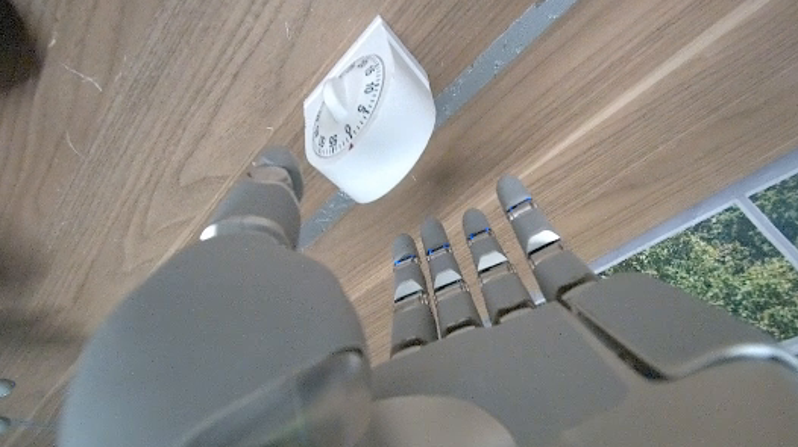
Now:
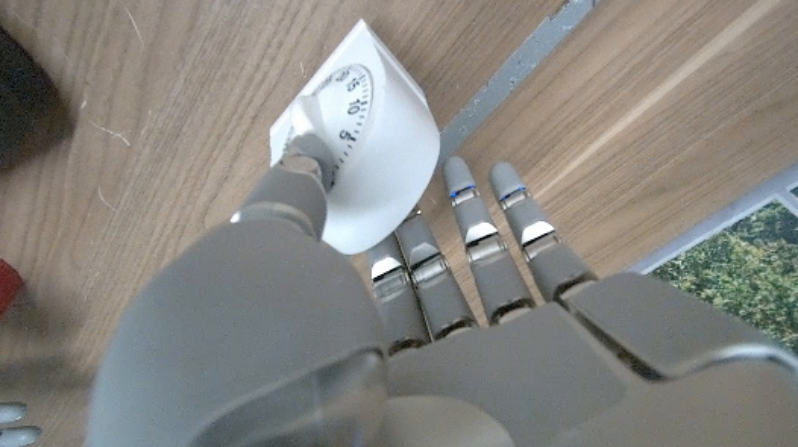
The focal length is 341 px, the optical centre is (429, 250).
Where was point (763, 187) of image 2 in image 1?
[726, 191]
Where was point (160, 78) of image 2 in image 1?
[136, 23]
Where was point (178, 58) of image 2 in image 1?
[156, 4]
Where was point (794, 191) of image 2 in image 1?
[751, 198]
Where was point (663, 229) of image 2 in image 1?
[632, 224]
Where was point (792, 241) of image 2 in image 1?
[745, 244]
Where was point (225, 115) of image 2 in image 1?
[204, 70]
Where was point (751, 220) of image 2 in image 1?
[711, 222]
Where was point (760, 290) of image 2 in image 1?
[712, 287]
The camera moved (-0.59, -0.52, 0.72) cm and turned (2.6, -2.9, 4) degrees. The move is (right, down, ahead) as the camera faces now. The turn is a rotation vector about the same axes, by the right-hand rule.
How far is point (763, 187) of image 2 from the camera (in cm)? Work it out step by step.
In image 1: (726, 191)
Lens distortion: small
Without the rotation = (726, 191) rotated by (-2.6, 2.9, -4) degrees = (750, 183)
Parallax in x = 750 − 763 = -13 px
Pixels from centre = 750 − 429 = 321 px
Depth = (focal length × move right − pixels from centre × move ahead) / parallax = (341 × (-0.59) − 321 × 0.72) / (-13) = (-201.19 − 231.12) / (-13) = -432.31 / (-13) = 33.3 cm
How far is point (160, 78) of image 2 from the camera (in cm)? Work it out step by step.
In image 1: (136, 23)
Lens distortion: small, but non-square pixels can throw off triangulation
Estimated depth ≈ 21.0 cm
